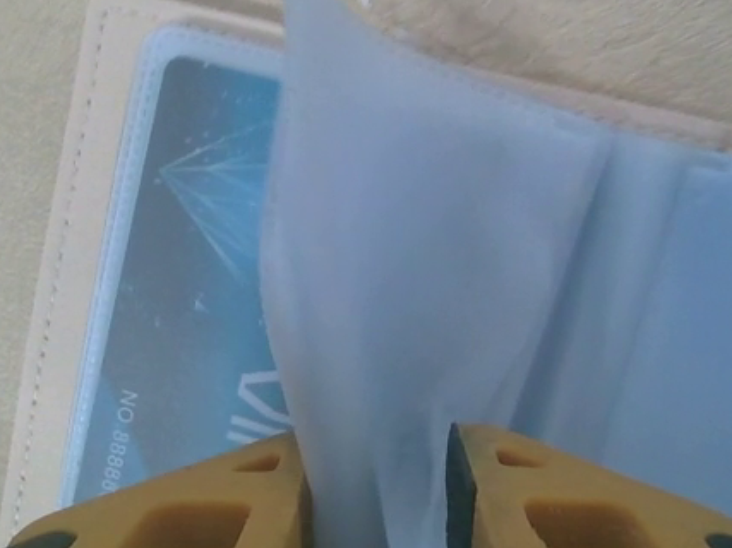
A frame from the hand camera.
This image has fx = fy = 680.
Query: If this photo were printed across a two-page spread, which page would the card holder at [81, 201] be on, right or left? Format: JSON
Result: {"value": "left"}
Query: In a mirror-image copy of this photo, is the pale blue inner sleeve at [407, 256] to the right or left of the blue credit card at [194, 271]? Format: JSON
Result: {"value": "left"}
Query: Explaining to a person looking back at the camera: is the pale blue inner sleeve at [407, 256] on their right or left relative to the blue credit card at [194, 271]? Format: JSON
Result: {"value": "left"}
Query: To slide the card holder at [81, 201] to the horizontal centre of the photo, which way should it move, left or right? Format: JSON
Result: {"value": "right"}
